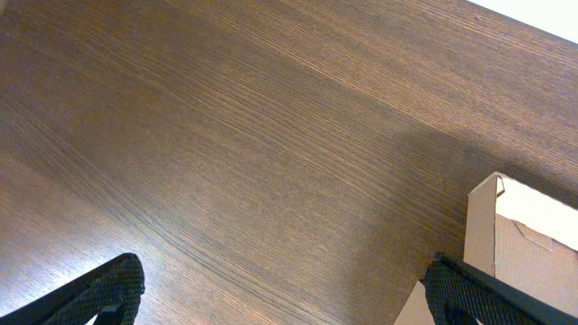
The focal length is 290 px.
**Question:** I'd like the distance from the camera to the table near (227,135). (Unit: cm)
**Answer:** 36.1

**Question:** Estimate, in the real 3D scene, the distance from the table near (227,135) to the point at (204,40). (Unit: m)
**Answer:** 0.129

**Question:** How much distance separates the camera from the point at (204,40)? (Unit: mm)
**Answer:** 375

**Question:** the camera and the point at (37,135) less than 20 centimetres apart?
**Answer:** no

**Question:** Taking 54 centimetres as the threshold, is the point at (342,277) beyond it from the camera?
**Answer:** no

